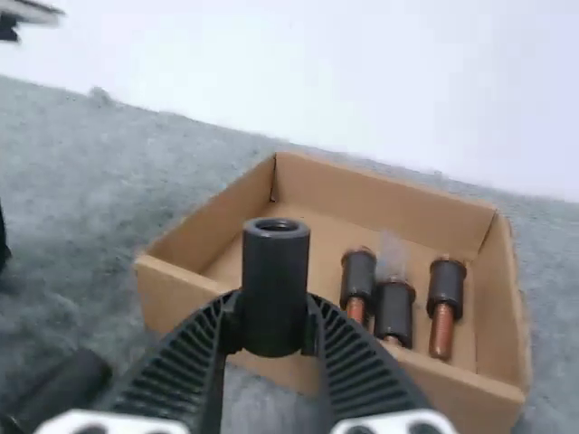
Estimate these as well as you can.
> Say whether the black sleeve at (273, 272) is located less than 2 inches from the camera that shot this. (yes/no)
no
> Say the depth of pixel (51, 214).
10.4 inches
> Which one is less deep in the scene, pixel (263, 24) or pixel (281, 297)?
pixel (281, 297)
> Q: distance between pixel (51, 214) and the black sleeve at (273, 272)?
8.7 inches
> Which is farther away in this picture, pixel (288, 364) or pixel (215, 115)?
pixel (215, 115)
> Estimate how far from the lens pixel (504, 286) is.
7.9 inches
> Estimate how far from the lens pixel (80, 287) is.
8.2 inches
